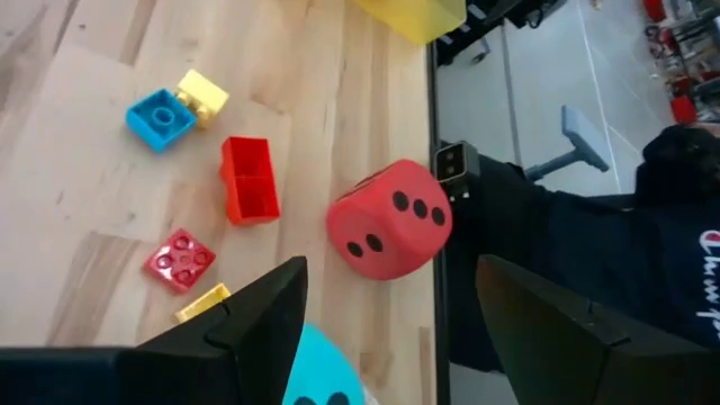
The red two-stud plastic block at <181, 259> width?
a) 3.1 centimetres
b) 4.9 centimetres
a
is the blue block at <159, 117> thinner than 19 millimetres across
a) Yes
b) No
b
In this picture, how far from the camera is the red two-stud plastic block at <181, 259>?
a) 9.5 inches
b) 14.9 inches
a
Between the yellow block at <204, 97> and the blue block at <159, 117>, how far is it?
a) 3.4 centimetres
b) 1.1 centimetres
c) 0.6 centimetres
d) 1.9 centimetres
a
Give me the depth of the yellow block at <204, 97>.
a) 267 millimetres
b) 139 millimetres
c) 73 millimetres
a
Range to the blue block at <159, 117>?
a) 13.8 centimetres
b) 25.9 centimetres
b
